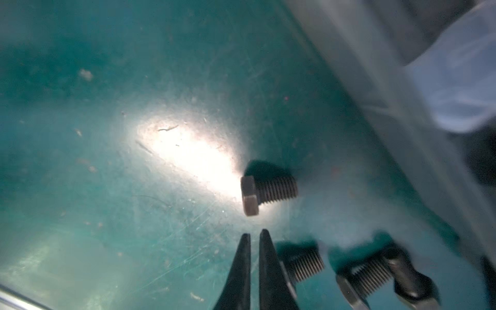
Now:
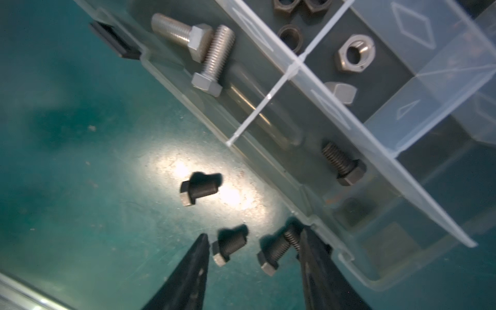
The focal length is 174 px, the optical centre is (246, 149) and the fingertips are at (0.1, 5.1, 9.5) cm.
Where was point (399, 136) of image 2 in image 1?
out of view
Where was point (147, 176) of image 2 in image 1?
[178, 161]
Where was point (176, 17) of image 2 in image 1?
out of view
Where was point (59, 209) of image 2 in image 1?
[36, 197]
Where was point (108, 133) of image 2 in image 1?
[115, 86]
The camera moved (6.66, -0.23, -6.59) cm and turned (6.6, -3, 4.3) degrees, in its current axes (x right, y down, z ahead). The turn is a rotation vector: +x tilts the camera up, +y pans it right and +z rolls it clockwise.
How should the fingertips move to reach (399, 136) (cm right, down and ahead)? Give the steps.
Match in image 1: out of view, so can't triangulate
Depth ≈ 10.2 cm
Right of the camera = (x − centre x) × depth ÷ focal length = (399 − 246) × 10.2 ÷ 174 = 9.0 cm
Down from the camera = (y − centre y) × depth ÷ focal length = (136 − 149) × 10.2 ÷ 174 = -0.8 cm
Offset = (right, down, depth) − fingertips = (9.0, -0.8, 10.2) − (0.1, 5.1, 9.5) = (8.9, -5.9, 0.7) cm
Between the fingers? no
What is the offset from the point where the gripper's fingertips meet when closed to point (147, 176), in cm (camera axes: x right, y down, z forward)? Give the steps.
Match in image 1: (178, 161)
Lens distortion: small
Without the rotation = (178, 161) rotated by (-6.6, 3, -4.3) degrees = (189, 186)
Disparity in x = 189 − 147 = 42 px
Pixels from centre = 189 − 246 = -57 px
Depth = (focal length × move right − pixels from centre × move ahead) ÷ disparity = (174 × 6.66 − (-57) × (-6.59)) ÷ 42 = (1158.84 − 375.63) ÷ 42 = 783.21 ÷ 42 = 18.6 cm
Right of the camera ≈ -10.6 cm
Down from the camera ≈ 2.7 cm
Offset = (right, down, depth) − fingertips = (-10.6, 2.7, 18.6) − (0.1, 5.1, 9.5) = (-10.7, -2.4, 9.1) cm
Between the fingers? no
